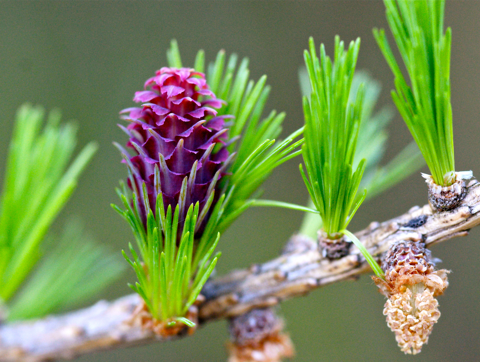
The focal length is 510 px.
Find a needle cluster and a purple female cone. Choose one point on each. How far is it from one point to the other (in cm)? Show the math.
Needle cluster: at (333, 135), depth ~ 4.2 cm
Purple female cone: at (176, 142), depth ~ 4.5 cm
Gap across the image ~ 1.3 cm
Depth gap = 4.5 - 4.2 = 0.3 cm
Straight-line distance = sqrt(gap across the image**2 + depth gap**2) = sqrt(1.3**2 + 0.3**2) = 1.3 cm
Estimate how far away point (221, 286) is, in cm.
5.8
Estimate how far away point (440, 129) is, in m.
0.042
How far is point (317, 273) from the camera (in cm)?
5.1
